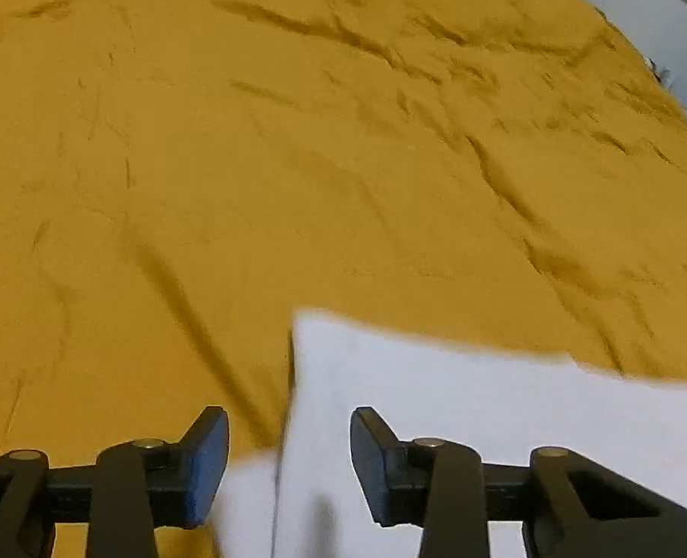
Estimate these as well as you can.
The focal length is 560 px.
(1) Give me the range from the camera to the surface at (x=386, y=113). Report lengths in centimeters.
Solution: 53.9 cm
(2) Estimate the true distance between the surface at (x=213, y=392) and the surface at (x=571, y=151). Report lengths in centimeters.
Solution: 55.6 cm
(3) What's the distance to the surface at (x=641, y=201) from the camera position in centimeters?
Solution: 59.5 cm
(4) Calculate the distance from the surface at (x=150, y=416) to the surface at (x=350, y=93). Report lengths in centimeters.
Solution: 43.2 cm
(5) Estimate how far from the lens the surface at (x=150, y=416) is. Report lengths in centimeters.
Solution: 21.6 cm
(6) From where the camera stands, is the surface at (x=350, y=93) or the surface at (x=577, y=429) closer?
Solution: The surface at (x=577, y=429)
